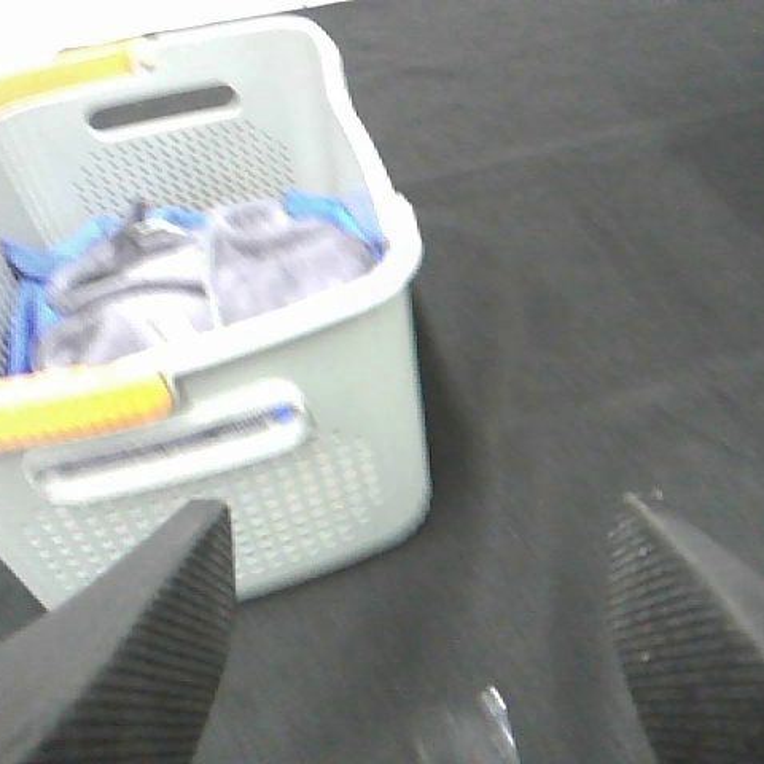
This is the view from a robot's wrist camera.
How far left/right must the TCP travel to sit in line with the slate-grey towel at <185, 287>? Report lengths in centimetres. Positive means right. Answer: -13.6
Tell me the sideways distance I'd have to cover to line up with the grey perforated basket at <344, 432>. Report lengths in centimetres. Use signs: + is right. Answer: -3.2
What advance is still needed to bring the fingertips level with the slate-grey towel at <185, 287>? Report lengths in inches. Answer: 14.0
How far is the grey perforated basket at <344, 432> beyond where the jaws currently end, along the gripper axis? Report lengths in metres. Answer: 0.237
